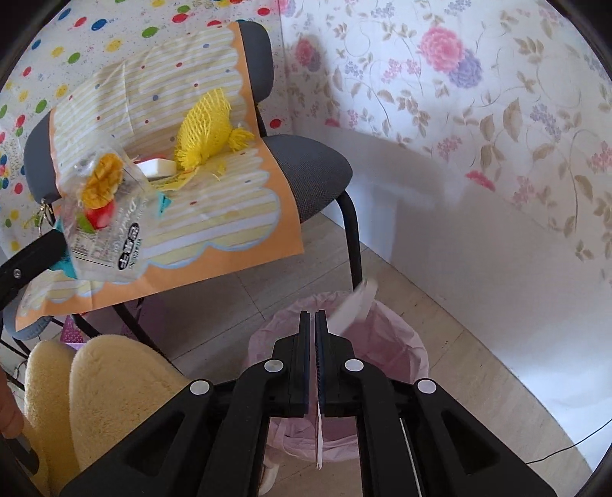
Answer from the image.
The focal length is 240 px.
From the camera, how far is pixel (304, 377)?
7.6 centimetres
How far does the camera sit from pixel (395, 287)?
72.2 centimetres
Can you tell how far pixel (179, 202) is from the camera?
28.6 centimetres
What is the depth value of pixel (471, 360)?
51.2 centimetres
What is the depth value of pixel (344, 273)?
78.0 centimetres
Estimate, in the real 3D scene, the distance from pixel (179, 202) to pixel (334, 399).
31.6 centimetres
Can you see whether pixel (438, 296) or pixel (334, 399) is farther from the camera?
pixel (438, 296)
